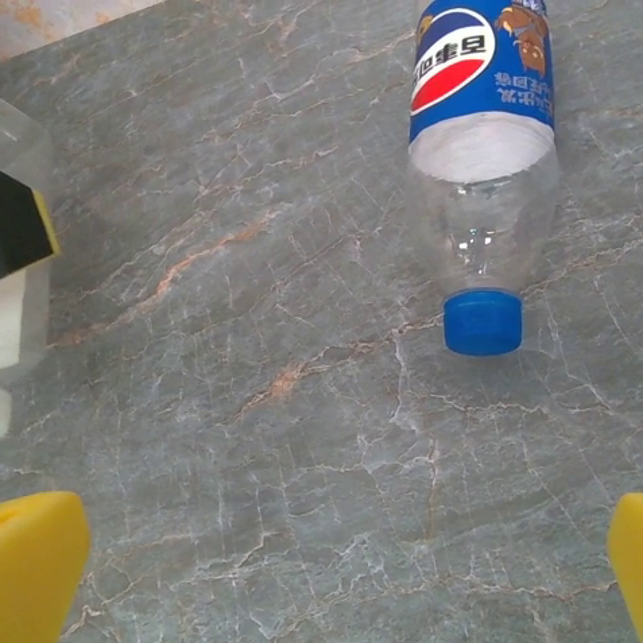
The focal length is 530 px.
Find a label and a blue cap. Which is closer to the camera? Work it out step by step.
Label: pixel (483, 50), depth ≈ 22.7 cm
Blue cap: pixel (483, 320), depth ≈ 19.8 cm
Comparison: 19.8 < 22.7
Closer: blue cap
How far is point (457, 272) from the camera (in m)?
0.21
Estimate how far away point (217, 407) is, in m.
0.28
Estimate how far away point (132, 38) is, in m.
0.45
